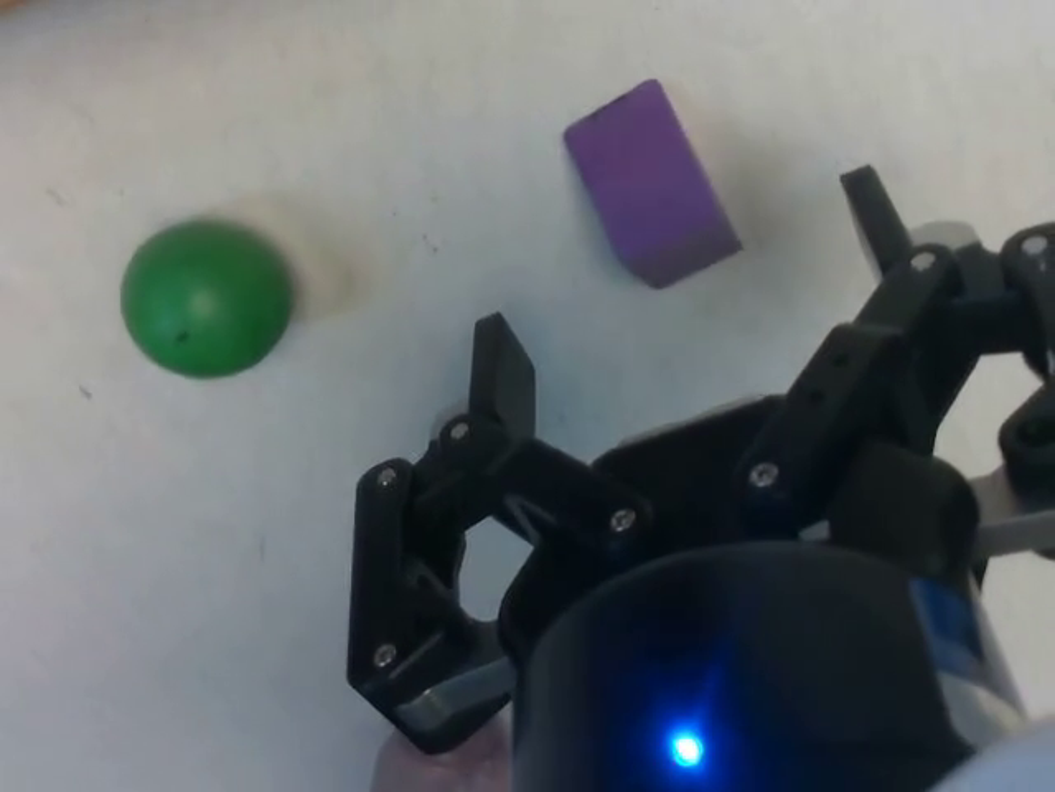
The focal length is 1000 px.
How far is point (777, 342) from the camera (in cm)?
31.5
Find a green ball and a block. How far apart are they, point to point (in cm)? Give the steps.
Green ball: pixel (206, 289), depth ≈ 26.1 cm
Block: pixel (665, 221), depth ≈ 26.0 cm
Difference in the image plane ≈ 12.0 cm
Depth difference = 26.1 − 26.0 = 0.1 cm
Straight-line distance = √(difference in the image plane² + depth difference²) = √(12.0² + 0.1²) = 12.0 cm
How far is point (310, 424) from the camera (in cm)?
33.5
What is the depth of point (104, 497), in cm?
35.5
